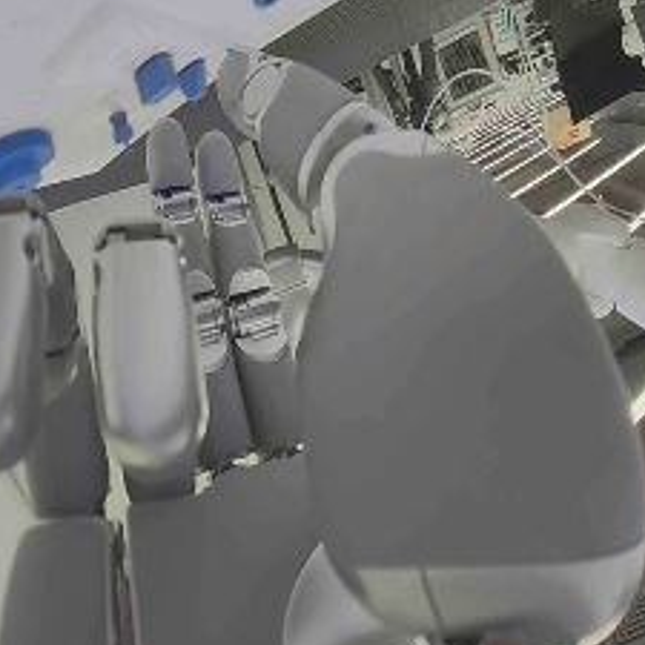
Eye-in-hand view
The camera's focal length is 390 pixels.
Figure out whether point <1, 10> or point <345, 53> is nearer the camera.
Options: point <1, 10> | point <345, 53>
point <1, 10>
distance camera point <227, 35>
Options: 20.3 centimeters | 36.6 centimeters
20.3 centimeters
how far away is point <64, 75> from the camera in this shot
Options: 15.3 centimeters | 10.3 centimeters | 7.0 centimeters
15.3 centimeters
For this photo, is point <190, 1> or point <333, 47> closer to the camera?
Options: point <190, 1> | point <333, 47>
point <190, 1>
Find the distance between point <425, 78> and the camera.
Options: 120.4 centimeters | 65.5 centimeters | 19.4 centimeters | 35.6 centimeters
65.5 centimeters
